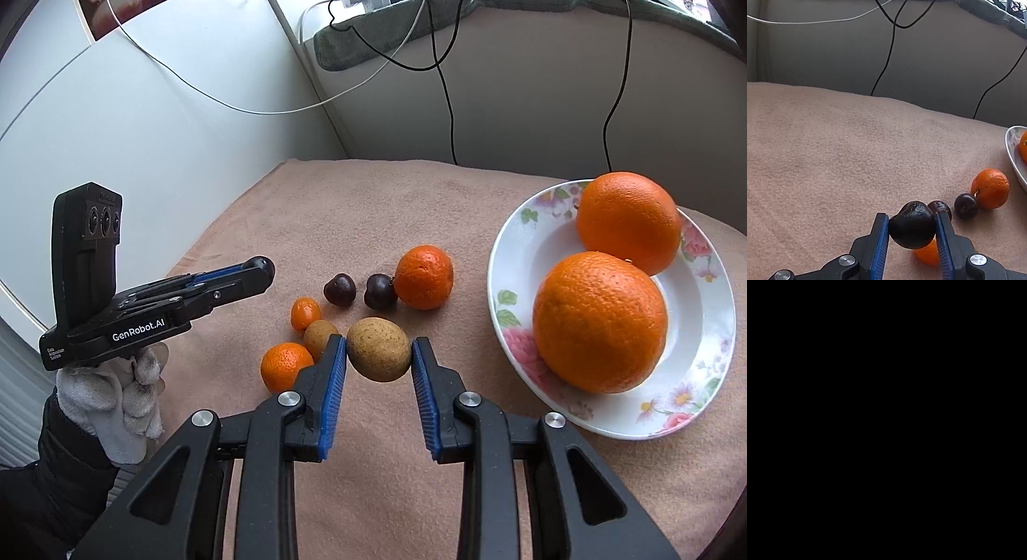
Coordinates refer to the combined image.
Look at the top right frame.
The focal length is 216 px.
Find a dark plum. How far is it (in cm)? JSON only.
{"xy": [912, 224], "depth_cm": 11.3}
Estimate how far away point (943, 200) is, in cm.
20.4
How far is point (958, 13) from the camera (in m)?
0.325
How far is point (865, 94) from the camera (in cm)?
42.4
